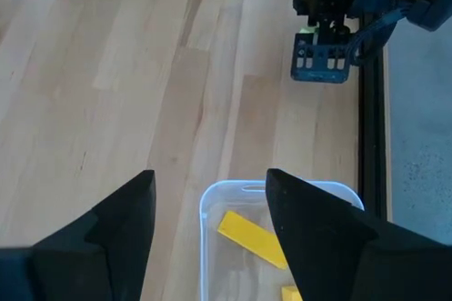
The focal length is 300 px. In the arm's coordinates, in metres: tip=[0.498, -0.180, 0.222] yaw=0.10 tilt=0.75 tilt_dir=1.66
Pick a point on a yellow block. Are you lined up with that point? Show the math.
Yellow block: at (256, 240)
Where the gripper would land if lowered straight down: (192, 235)
Error right in the picture ≈ 0.065 m
Error up in the picture ≈ -0.006 m
Picture right, in the arm's axes = (cos(yaw), sin(yaw)) = (cos(0.10), sin(0.10)) = (0.995, 0.100)
Picture up, in the arm's axes = (-sin(yaw), cos(yaw)) = (-0.100, 0.995)
Move = error right × picture right + error up × picture up = 0.065 × (0.995, 0.100) + (-0.006) × (-0.100, 0.995) = (0.065, 0.001) m
New position = tip + move = (0.498, -0.180) + (0.065, 0.001) = (0.563, -0.179) m
Length of the move = √(0.065² + 0.001²) = 0.065 m
Lined up (within 0.02 m)? 0.065 ≥ 0.02, so no
